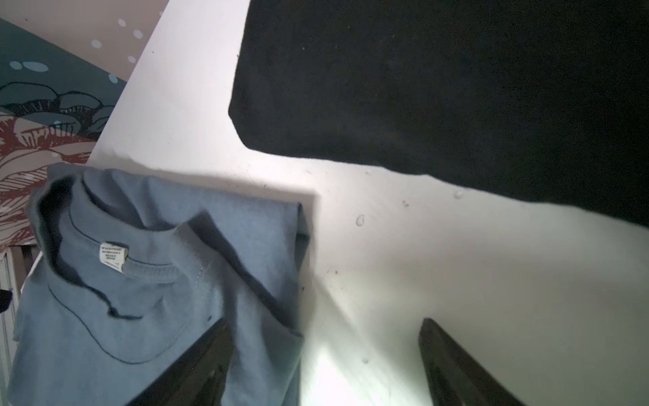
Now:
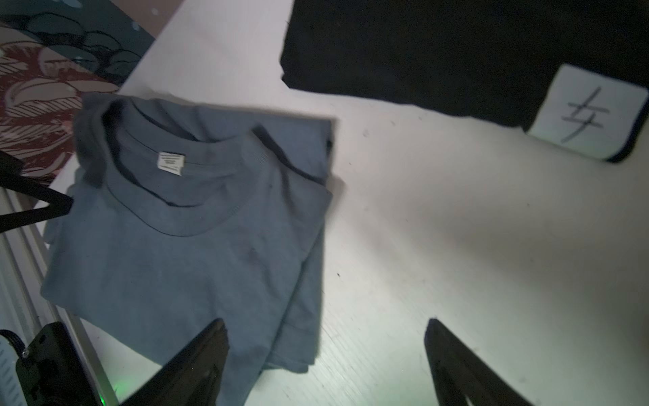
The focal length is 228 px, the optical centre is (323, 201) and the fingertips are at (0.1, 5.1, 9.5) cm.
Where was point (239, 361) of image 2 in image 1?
out of view
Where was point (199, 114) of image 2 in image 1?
[149, 187]
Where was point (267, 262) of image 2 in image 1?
out of view
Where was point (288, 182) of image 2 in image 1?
[235, 310]
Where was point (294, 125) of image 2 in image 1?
[247, 210]
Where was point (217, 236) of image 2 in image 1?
[152, 374]
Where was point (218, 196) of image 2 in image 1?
[153, 316]
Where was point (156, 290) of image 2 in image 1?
out of view
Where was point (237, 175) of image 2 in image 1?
[176, 286]
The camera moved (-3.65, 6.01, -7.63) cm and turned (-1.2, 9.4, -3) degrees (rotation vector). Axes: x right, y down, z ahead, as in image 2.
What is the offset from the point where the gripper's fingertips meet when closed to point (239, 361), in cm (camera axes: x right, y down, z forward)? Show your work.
Match in image 1: out of view, so can't triangulate
Estimated depth ≈ 17.3 cm
Right of the camera ≈ -6.4 cm
Down from the camera ≈ 11.3 cm
Offset = (right, down, depth) − fingertips = (-6.4, 11.3, 17.3) − (0.1, 5.1, 9.5) = (-6.5, 6.2, 7.8) cm
If I closed now, would that point be between the fingertips? no
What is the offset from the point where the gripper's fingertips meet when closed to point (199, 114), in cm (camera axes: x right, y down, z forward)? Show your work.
Match in image 1: (149, 187)
Lens distortion: small
Corrected for the turn = (149, 187) rotated by (1.2, -9.4, 3) degrees = (82, 168)
Disparity in x = 82 − 199 = -117 px
Pixels from centre = 82 − 323 = -241 px
Depth = (focal length × move right − pixels from centre × move ahead) / disparity = (228 × (-3.65) − (-241) × (-7.63)) / (-117) = (-832.2 − 1838.83) / (-117) = -2671.03 / (-117) = 22.8 cm
Right of the camera ≈ -12.5 cm
Down from the camera ≈ -8.2 cm
Offset = (right, down, depth) − fingertips = (-12.5, -8.2, 22.8) − (0.1, 5.1, 9.5) = (-12.6, -13.3, 13.3) cm
If I closed now, would that point be between the fingertips? no
